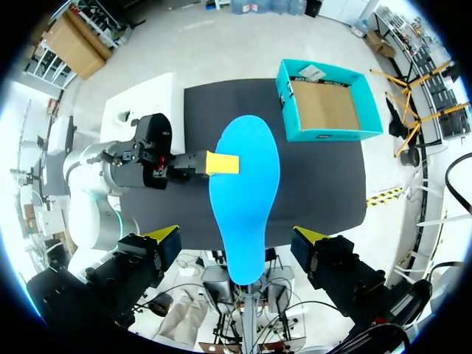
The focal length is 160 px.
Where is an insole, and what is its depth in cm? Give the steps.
Position in the image: (241, 197)
Edge pixels: (209, 193), (272, 204)
Apparent size = sqrt((272 - 209)^2 + (204 - 193)^2) = 64 px
True size ≈ 7.7 cm
Depth = focal length * true size / apparent size = 160 * 7.7 / 64 = 19.2 cm
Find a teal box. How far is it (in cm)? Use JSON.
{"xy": [336, 75], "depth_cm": 47.2}
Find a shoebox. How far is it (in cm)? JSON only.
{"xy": [327, 99], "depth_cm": 55.7}
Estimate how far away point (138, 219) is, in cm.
61.3
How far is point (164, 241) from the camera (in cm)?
8.1
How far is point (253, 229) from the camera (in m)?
0.19
